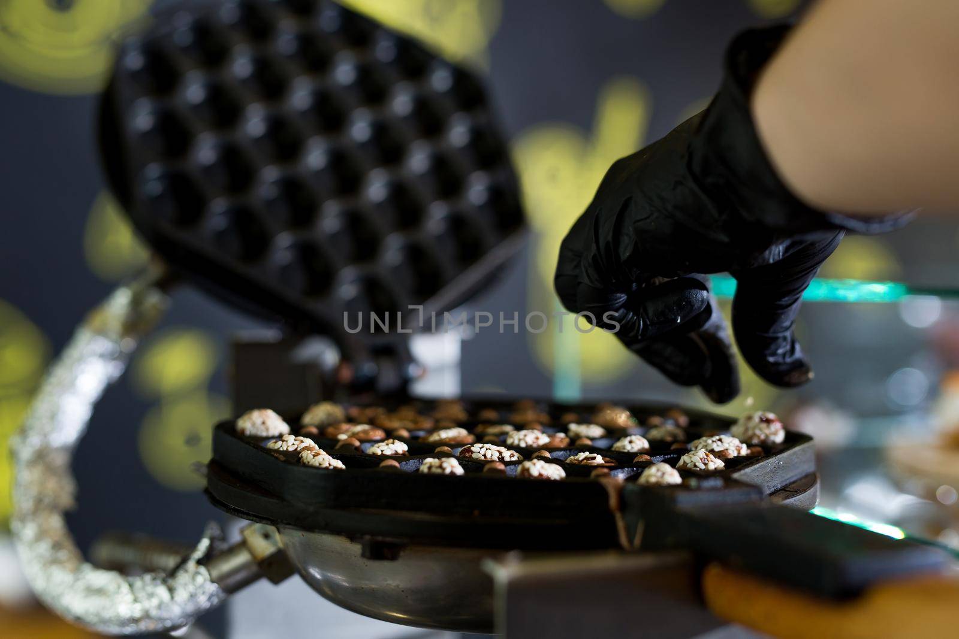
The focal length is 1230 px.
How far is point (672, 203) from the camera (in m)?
0.409
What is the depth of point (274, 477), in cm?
41.5
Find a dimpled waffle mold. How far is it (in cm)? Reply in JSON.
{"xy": [501, 482], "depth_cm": 38.6}
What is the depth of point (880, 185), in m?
0.344
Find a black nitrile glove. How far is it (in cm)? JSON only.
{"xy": [699, 236], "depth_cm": 40.9}
